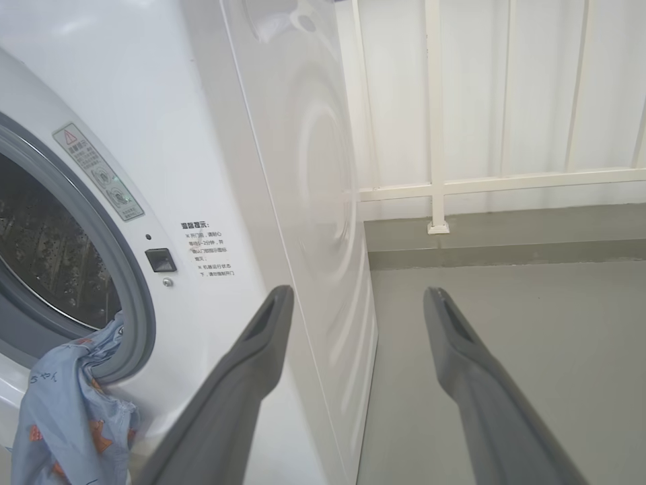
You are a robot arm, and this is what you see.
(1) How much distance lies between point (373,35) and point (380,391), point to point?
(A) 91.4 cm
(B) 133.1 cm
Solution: (A) 91.4 cm
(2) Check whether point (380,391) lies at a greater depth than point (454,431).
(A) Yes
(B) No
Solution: (A) Yes
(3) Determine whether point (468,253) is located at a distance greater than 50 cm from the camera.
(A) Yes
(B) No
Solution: (A) Yes
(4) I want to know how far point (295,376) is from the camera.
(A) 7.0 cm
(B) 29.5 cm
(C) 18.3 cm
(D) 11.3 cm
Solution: (B) 29.5 cm
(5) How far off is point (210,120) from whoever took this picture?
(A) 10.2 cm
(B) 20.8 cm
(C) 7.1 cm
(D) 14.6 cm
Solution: (B) 20.8 cm
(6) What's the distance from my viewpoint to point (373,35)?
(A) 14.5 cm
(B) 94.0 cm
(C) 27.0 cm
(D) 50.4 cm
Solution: (B) 94.0 cm
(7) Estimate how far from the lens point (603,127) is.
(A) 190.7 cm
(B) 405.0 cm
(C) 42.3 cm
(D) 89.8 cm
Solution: (D) 89.8 cm
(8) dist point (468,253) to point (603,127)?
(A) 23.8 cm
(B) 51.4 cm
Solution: (B) 51.4 cm
